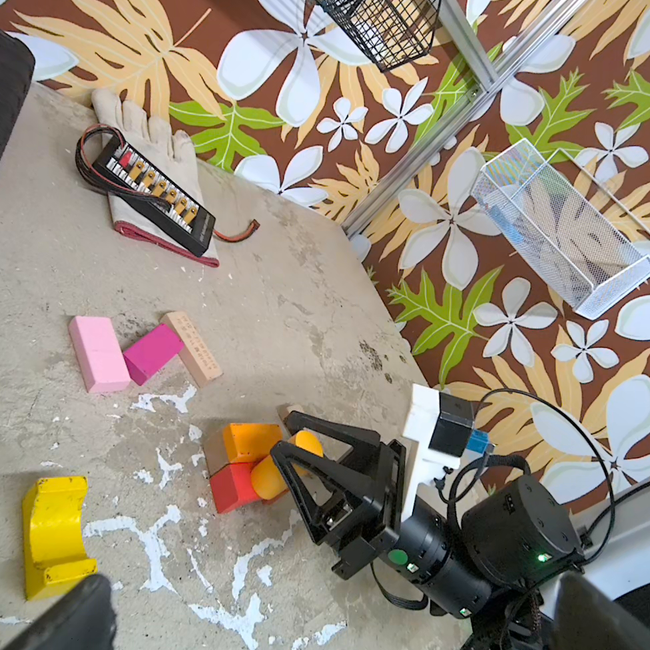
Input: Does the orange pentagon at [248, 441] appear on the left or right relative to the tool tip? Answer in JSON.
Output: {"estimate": "left"}
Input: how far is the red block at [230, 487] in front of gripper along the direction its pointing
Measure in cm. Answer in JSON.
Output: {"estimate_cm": 21.8}
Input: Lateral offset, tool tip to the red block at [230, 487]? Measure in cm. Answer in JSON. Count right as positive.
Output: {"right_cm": -8.1}
